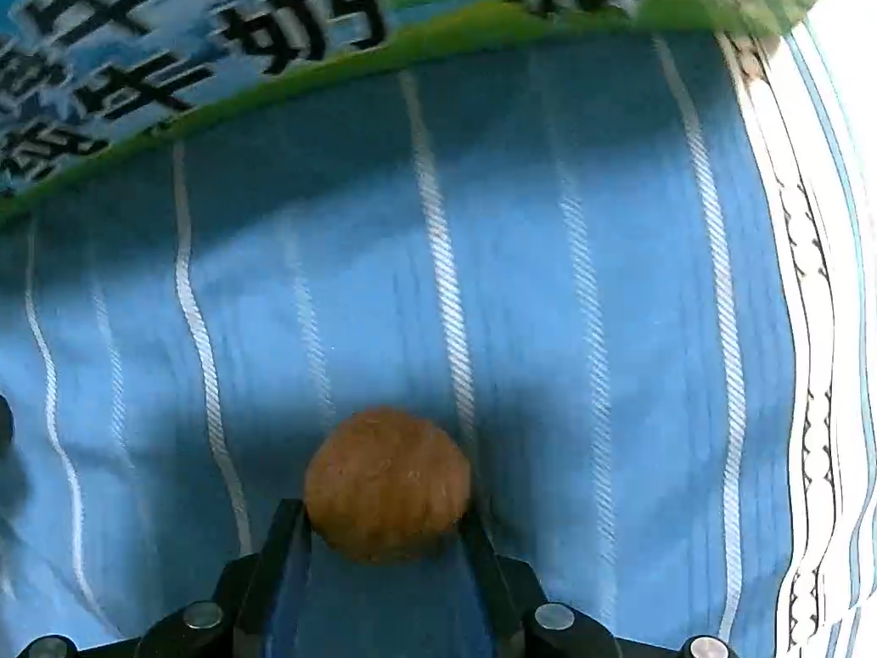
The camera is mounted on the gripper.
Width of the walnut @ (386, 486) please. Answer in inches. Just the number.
1.3
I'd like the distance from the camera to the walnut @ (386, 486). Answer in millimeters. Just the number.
103
